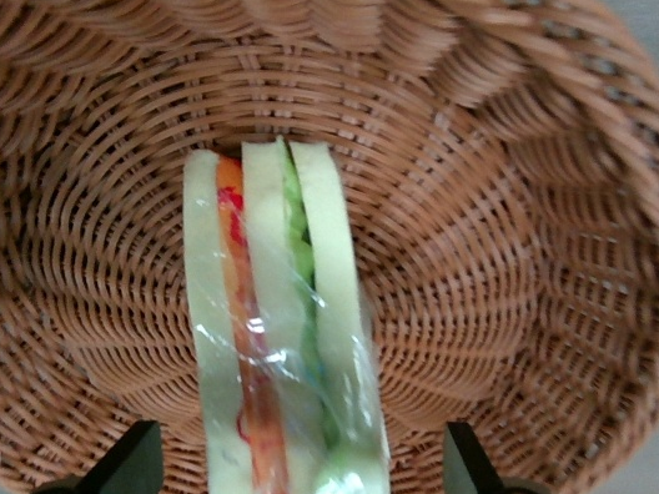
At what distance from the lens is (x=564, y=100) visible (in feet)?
0.400

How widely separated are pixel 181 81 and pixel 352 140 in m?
0.059

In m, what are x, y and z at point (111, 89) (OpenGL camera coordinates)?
(-0.071, 0.051, -0.163)

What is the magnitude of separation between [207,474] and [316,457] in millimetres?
32

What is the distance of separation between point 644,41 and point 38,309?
258 mm

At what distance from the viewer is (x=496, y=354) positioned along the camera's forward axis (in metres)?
0.215

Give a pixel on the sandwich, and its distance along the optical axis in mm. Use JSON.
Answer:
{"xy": [283, 381], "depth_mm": 137}

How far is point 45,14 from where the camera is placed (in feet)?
0.408

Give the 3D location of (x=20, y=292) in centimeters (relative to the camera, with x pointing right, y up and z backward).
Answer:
(-13.1, -2.0, -20.7)

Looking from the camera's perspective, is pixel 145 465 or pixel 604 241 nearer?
pixel 145 465

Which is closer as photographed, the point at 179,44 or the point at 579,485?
the point at 179,44

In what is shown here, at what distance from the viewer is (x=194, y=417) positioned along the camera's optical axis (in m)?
0.248

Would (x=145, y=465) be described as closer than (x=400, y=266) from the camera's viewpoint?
Yes

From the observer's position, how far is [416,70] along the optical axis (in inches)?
5.87

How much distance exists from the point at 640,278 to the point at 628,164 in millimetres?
47

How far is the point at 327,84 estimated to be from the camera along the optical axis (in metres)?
0.160

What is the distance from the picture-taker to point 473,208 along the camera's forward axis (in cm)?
17.6

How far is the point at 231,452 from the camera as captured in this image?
5.25 inches
